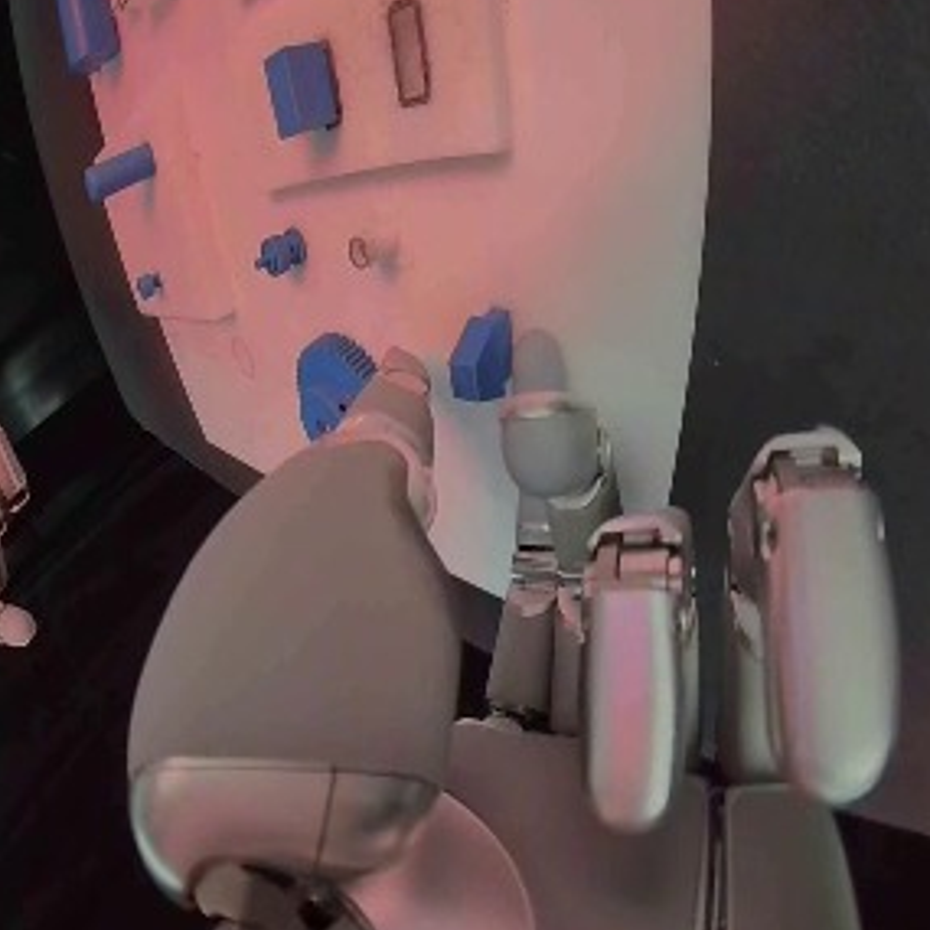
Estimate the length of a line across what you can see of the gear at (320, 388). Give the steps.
True span ≈ 4.1 cm
Endpoints: (301, 415), (354, 341)
Span in the image = sqrt((354 - 301)^2 + (415 - 341)^2) = 91 px
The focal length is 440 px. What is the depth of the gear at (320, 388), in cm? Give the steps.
Distance from the camera = focal length * true span / span in the image = 440 * 4.1 / 91 = 19.8 cm
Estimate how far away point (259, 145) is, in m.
0.15
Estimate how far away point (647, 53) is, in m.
0.08
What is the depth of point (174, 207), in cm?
19.6
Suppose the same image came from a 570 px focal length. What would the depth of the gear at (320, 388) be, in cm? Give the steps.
Distance from the camera = focal length * true span / span in the image = 570 * 4.1 / 91 = 25.7 cm
